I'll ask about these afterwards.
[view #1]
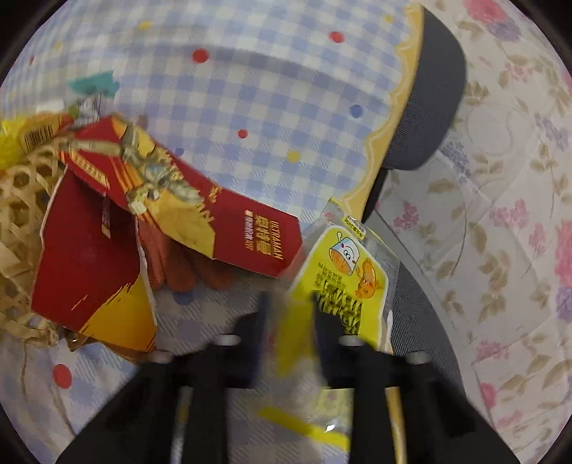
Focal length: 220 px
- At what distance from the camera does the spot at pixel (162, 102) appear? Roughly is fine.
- 0.15 metres
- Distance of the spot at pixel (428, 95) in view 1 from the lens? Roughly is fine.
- 0.17 metres
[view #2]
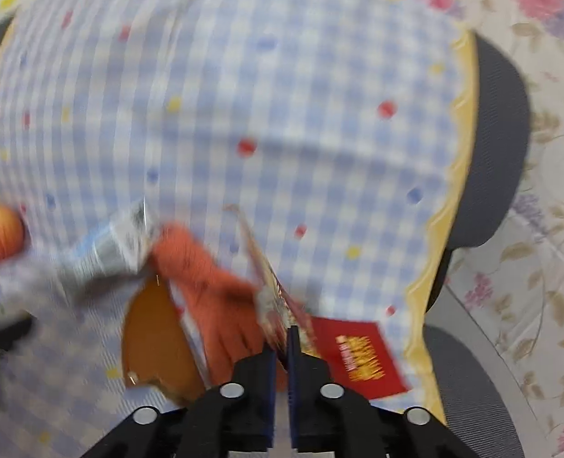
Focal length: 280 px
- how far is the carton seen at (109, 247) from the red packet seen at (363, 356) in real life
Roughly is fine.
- 0.23 metres
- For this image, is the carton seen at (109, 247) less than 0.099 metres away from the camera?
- no
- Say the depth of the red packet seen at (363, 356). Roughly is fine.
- 0.22 metres
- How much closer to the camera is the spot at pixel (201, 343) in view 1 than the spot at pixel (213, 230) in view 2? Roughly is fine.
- 0.14 metres
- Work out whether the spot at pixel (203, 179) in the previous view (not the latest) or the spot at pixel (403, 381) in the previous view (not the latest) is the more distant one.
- the spot at pixel (203, 179) in the previous view (not the latest)
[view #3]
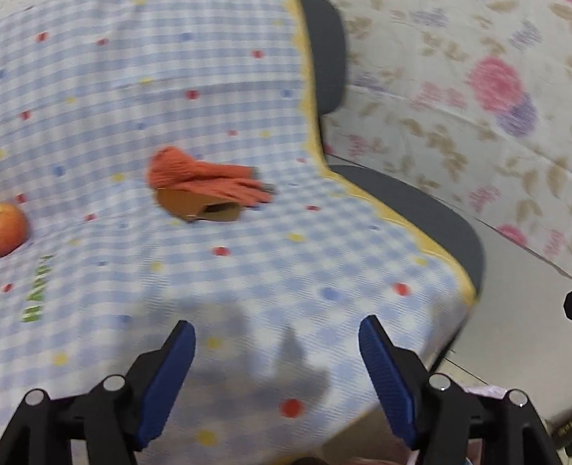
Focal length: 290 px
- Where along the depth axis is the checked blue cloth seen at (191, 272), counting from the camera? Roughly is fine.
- 0.25 metres
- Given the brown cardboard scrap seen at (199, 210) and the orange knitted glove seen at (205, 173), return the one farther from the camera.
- the orange knitted glove
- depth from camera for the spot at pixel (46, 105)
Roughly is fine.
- 0.26 metres
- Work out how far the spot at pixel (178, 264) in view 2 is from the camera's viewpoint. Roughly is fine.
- 0.22 metres
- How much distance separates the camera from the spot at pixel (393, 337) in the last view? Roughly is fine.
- 0.22 metres
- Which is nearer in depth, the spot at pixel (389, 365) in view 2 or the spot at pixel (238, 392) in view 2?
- the spot at pixel (238, 392) in view 2
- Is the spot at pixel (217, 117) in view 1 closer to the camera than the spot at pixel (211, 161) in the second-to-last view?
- yes
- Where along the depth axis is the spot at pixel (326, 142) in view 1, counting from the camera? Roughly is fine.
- 0.20 metres
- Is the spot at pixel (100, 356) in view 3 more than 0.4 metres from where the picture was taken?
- no
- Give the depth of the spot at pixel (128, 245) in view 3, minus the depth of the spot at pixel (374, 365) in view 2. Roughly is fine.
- 0.08 metres
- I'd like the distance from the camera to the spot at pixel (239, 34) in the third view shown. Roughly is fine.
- 0.39 metres
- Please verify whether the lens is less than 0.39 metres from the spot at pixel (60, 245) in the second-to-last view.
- yes
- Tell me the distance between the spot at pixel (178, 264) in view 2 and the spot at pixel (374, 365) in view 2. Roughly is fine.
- 0.19 metres
